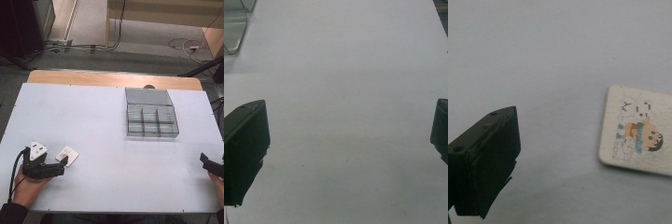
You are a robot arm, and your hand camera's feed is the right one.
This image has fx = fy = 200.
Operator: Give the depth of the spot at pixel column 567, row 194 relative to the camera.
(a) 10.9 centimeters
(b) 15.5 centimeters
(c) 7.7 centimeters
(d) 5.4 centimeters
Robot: a
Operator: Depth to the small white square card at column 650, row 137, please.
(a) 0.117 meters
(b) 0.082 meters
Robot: a
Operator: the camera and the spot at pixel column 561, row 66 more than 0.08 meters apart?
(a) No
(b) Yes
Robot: b
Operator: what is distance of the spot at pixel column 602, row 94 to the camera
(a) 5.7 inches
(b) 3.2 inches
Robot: a
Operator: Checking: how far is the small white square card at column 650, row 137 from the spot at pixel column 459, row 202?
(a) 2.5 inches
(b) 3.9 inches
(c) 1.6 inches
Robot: b
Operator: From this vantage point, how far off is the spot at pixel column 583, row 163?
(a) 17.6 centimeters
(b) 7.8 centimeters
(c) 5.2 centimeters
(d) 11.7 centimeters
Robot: d
